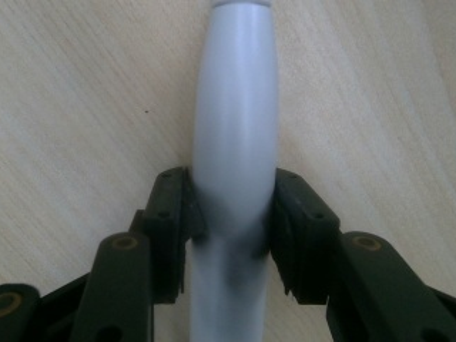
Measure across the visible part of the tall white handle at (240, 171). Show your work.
Physical size ≈ 2.3 cm
Edges: (192, 169), (273, 173)
Apparent size = sqrt((273 - 192)^2 + (173 - 169)^2) = 81 px
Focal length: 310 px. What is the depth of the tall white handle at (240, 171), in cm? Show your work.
Distance = focal length * physical size / apparent size = 310 * 2.3 / 81 = 8.8 cm
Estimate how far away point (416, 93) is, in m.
0.106
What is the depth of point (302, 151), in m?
0.112
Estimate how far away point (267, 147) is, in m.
0.084
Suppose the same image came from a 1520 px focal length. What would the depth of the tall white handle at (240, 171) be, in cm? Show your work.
Distance = focal length * physical size / apparent size = 1520 * 2.3 / 81 = 43.2 cm
